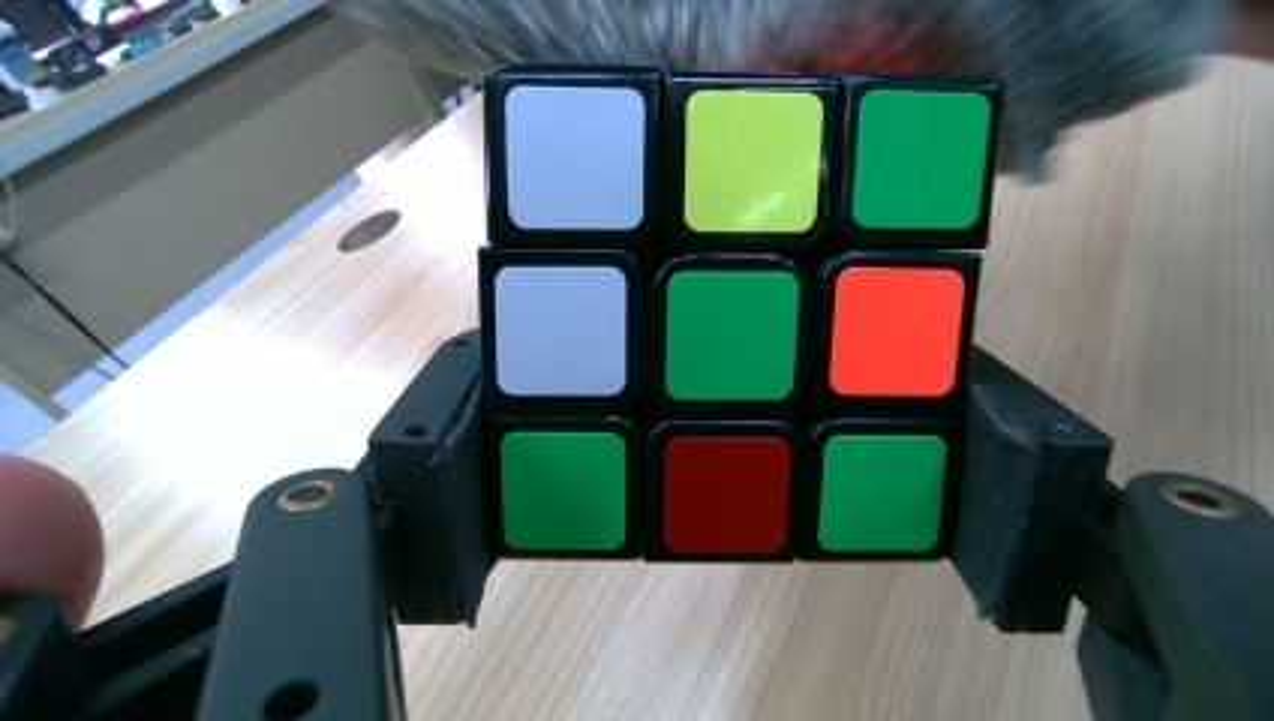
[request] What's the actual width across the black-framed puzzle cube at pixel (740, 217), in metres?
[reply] Roughly 0.061 m.
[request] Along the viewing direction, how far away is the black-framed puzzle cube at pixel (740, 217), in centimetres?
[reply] I'd say 7.9 cm.
